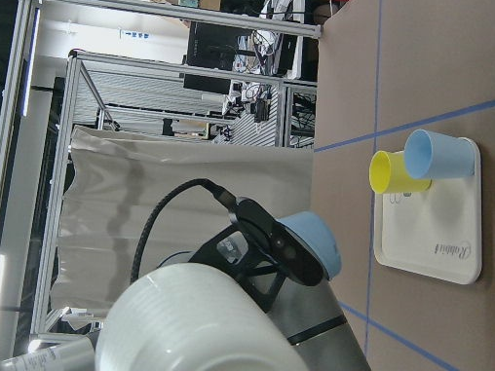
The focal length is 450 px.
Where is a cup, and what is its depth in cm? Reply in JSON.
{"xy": [389, 176], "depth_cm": 76.4}
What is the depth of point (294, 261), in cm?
39.0
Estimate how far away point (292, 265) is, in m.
0.389
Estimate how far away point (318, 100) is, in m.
1.407
